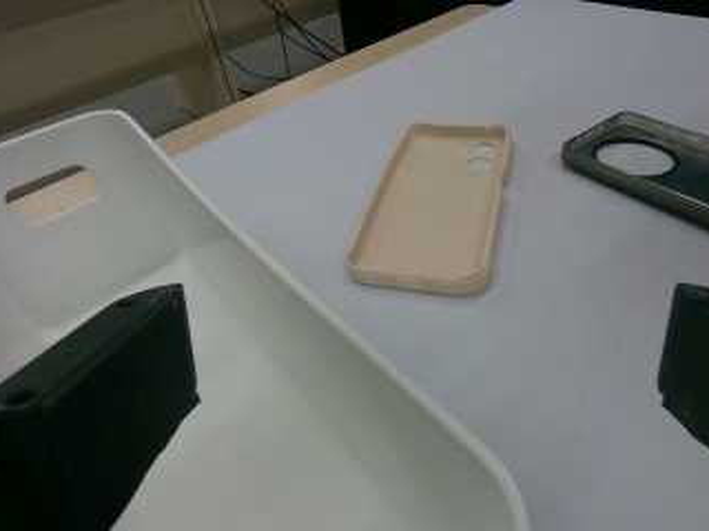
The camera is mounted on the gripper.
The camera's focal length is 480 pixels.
> Is pixel (x=601, y=448) or is pixel (x=111, y=200) the farther one from the camera?
Options: pixel (x=601, y=448) | pixel (x=111, y=200)
pixel (x=111, y=200)
> Please identify which of pixel (x=625, y=65) and the beige case at (x=433, y=204) is nearest the camera.
Options: the beige case at (x=433, y=204) | pixel (x=625, y=65)
the beige case at (x=433, y=204)
> Depth to pixel (x=331, y=96), please.
Options: 992 mm | 464 mm
464 mm
> Depth to pixel (x=12, y=49), please.
Options: 1309 mm | 2343 mm
1309 mm
> What distance separates pixel (x=213, y=195) from the camera?
Options: 237 mm | 360 mm
360 mm
> From pixel (x=111, y=200), how far is the beige case at (x=433, y=204)?
Options: 371 mm | 724 mm | 1411 mm | 190 mm
190 mm
> Less than 500 mm between the lens and pixel (x=262, y=403)?
Options: No | Yes
Yes
> what is distance between pixel (x=213, y=195) and pixel (x=262, y=403)
Options: 189 mm | 91 mm
189 mm
